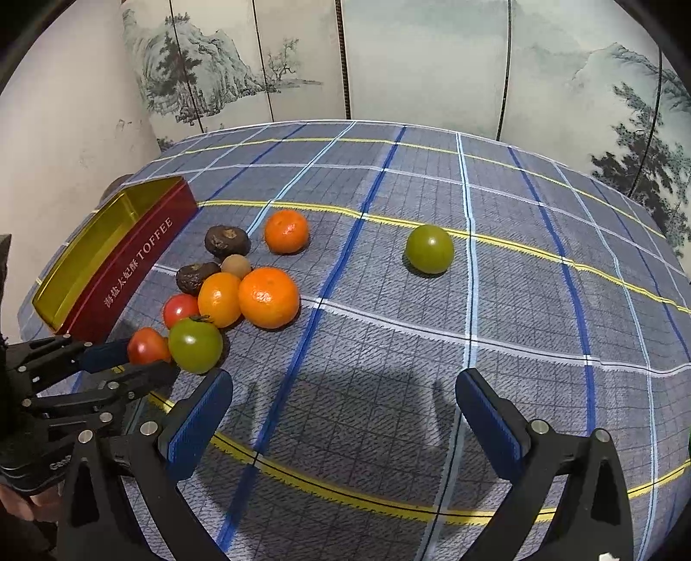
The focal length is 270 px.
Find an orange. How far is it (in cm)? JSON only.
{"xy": [270, 297], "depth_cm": 15.6}
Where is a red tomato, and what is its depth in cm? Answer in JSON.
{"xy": [181, 306], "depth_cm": 16.2}
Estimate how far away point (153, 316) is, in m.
0.189
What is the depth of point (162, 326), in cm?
18.2
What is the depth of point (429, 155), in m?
0.336
